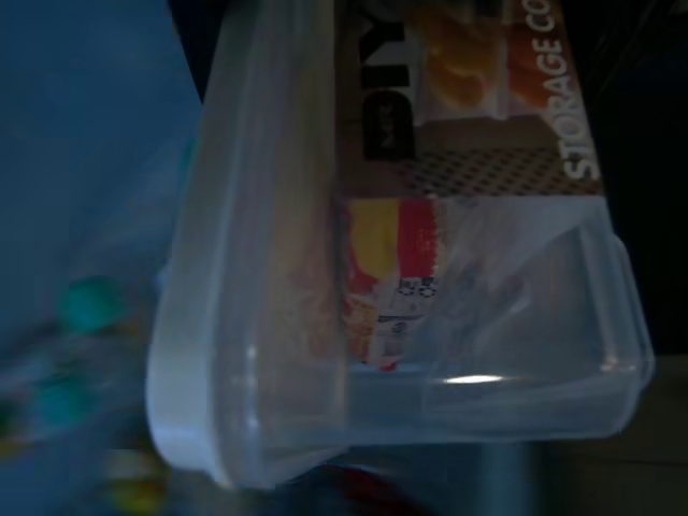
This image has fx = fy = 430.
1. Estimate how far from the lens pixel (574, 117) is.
The camera is 6.4 centimeters from pixel (574, 117).
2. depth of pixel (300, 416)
7.5 centimeters.
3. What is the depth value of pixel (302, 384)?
Somewhere near 7.5 centimeters.
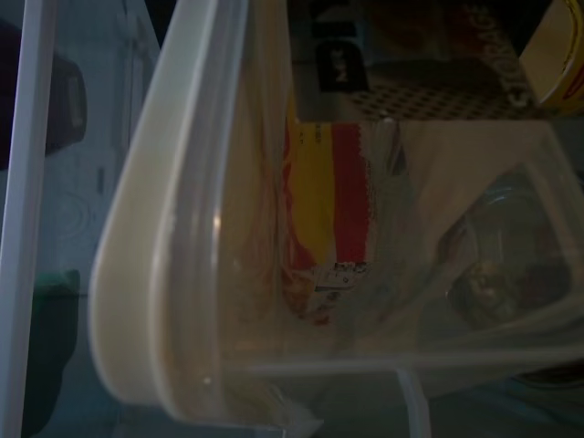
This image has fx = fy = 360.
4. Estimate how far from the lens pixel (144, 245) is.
The camera is 4.5 centimeters from pixel (144, 245).
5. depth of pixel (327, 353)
10.2 centimeters.
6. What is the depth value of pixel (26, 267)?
Somewhere near 16.3 centimeters.
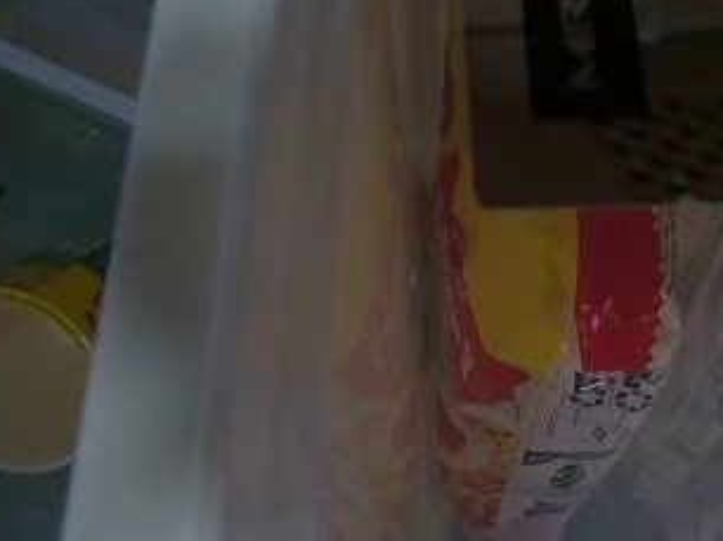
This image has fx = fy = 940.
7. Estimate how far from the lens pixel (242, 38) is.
The camera is 5.5 centimeters from pixel (242, 38).
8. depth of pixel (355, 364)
6.1 centimeters.
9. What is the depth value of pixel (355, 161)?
Somewhere near 6.0 centimeters.
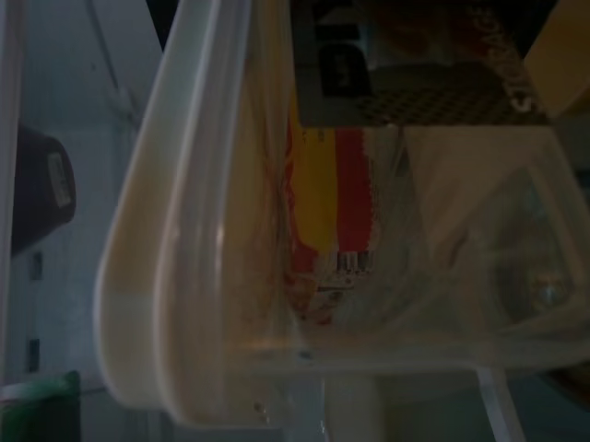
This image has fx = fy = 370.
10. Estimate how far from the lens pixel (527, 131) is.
The camera is 5.6 centimeters from pixel (527, 131).
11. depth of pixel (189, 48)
6.4 centimeters.
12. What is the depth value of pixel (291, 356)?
Somewhere near 8.6 centimeters.
